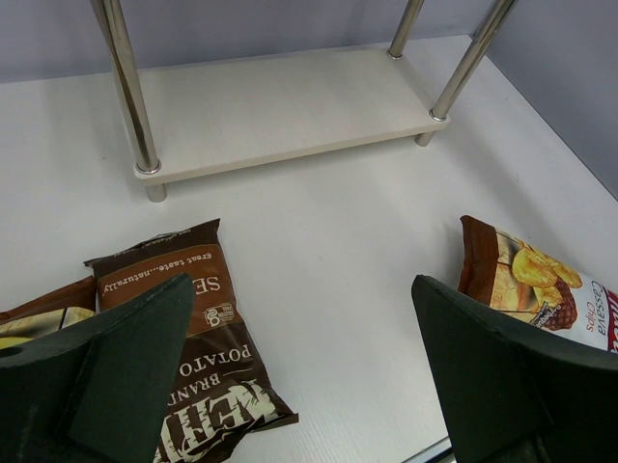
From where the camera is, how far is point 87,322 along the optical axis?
93 millimetres

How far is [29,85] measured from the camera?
0.59 metres

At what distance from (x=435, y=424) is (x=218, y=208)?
39.6cm

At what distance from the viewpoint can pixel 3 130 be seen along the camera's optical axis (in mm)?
540

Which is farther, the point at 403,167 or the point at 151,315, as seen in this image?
the point at 403,167

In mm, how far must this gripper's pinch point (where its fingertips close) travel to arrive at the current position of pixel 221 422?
279

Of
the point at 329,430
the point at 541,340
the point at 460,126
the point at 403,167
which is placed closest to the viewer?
the point at 541,340

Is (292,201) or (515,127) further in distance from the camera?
(515,127)

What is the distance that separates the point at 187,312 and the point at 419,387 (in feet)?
1.32

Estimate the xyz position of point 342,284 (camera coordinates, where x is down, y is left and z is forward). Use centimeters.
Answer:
(6.7, -4.3, 51.5)

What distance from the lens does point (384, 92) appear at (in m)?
0.63

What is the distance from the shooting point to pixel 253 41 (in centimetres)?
70.5

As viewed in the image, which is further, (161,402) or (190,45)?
(190,45)

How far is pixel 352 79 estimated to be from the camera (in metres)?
0.64

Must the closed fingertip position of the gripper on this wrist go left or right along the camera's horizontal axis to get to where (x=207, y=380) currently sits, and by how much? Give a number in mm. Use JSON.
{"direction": "left", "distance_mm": 101}

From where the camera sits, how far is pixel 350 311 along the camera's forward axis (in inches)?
19.58

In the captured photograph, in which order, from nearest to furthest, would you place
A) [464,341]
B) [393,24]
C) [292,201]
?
1. [464,341]
2. [292,201]
3. [393,24]

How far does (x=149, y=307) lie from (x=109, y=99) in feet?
2.03

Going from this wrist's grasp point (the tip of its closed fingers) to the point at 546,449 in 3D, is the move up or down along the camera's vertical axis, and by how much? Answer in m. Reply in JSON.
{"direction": "down", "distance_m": 0.022}

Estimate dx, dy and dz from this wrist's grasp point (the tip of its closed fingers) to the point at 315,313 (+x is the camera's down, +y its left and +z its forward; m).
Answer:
(0.083, -0.008, 0.337)

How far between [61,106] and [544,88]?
96.3cm

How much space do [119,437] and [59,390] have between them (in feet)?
0.10

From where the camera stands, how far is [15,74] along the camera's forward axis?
585 millimetres

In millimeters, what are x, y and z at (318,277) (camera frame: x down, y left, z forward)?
(58, -11, 513)

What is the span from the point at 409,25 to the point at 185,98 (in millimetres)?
399

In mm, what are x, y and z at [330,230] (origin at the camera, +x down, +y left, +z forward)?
(-7, -30, 554)

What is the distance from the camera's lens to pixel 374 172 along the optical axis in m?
0.63
